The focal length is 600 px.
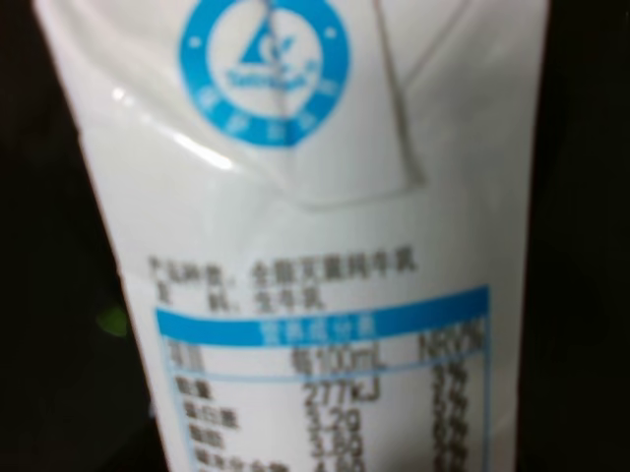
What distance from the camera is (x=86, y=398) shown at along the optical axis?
365 mm

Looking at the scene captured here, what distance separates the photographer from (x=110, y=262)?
348 millimetres

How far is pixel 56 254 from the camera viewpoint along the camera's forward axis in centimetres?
35.3

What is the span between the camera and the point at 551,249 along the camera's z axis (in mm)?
358

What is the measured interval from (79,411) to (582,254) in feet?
1.035

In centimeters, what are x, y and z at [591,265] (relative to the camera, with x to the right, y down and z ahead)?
(16.3, 1.9, 35.5)

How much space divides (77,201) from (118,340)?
0.086 metres

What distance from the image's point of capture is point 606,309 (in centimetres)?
35.0

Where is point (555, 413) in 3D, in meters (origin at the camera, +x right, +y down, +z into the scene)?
(0.135, 0.102, 0.340)

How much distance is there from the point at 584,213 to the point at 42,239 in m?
0.319

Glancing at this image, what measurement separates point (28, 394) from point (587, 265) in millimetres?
345

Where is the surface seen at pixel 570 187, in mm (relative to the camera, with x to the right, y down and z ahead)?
(152, -27, 360)

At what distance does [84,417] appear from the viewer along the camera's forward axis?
1.199ft

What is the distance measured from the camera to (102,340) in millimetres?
361

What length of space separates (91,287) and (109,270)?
0.052 ft

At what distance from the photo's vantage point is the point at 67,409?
36.6 cm

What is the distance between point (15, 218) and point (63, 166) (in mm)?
43

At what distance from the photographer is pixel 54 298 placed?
14.11 inches
